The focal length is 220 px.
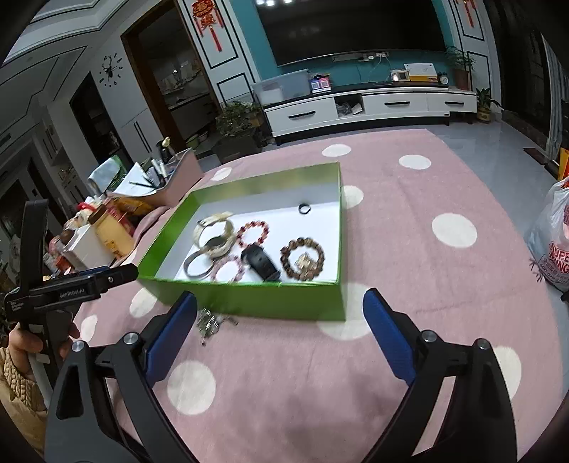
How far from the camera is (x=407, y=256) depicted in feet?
0.767

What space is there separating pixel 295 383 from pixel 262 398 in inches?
1.40

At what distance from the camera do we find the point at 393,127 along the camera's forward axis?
156.9 centimetres

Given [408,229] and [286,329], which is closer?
[286,329]

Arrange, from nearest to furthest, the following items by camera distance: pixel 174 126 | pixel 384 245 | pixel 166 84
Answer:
1. pixel 384 245
2. pixel 174 126
3. pixel 166 84

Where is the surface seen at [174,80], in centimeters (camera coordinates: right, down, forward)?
(-203.0, -285.0, 303.6)

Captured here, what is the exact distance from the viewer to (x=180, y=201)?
0.568 m

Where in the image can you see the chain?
[212,322]

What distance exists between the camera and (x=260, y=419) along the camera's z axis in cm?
15.0

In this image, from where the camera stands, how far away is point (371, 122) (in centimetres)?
161.6

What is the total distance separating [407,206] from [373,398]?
0.265 m

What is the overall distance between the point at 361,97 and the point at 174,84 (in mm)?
3551

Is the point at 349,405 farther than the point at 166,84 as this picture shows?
No

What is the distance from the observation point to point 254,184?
0.354 metres

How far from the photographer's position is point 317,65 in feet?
5.137

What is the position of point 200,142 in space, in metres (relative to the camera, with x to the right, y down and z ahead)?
(-1.331, -1.448, 3.201)

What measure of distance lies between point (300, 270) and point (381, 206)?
164 millimetres

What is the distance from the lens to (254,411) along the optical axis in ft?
0.516
